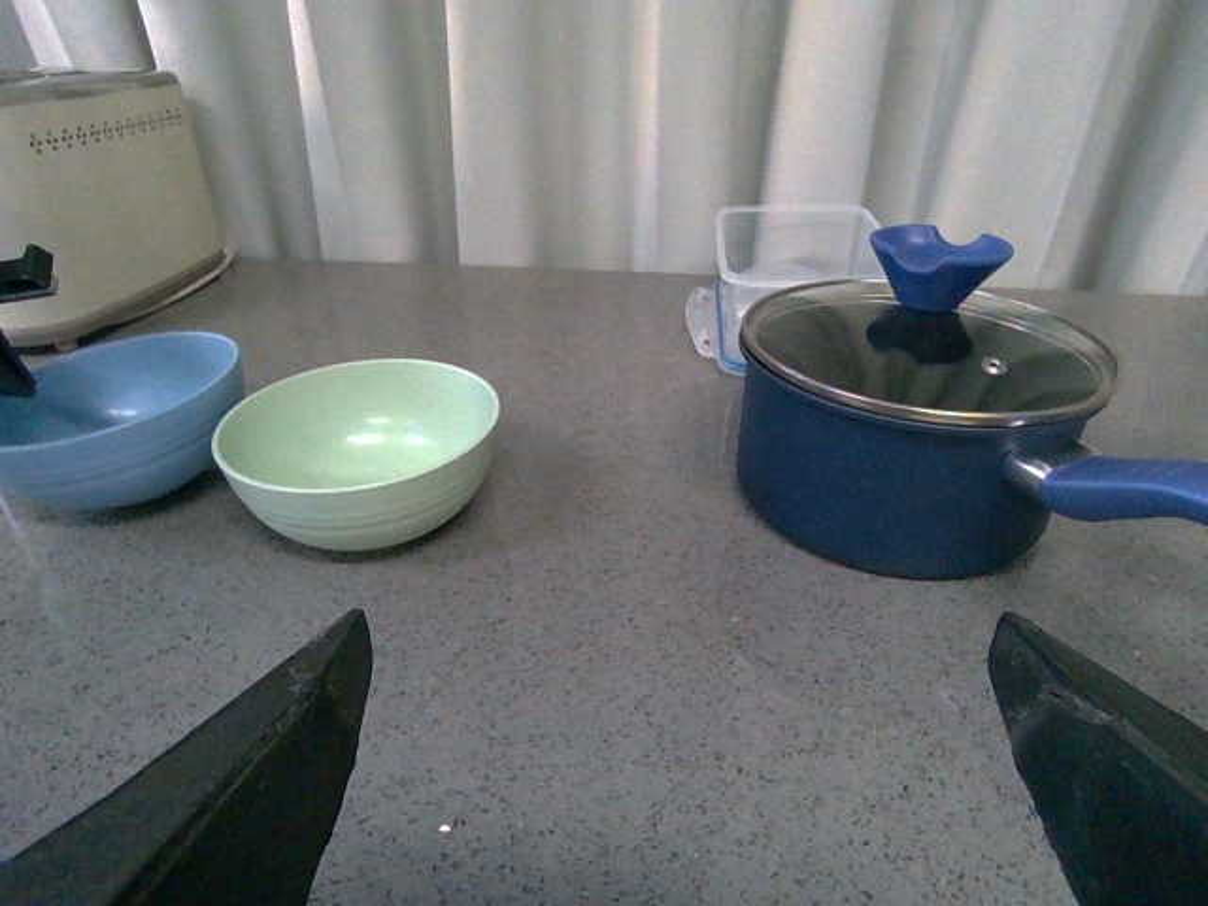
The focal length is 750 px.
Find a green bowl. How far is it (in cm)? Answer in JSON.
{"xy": [361, 453], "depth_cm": 42.3}
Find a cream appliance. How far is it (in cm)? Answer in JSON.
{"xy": [106, 180], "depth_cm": 60.4}
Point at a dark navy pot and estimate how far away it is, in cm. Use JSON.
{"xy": [914, 444], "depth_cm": 30.7}
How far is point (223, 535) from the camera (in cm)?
37.7
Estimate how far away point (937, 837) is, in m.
0.24
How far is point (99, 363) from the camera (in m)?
0.43
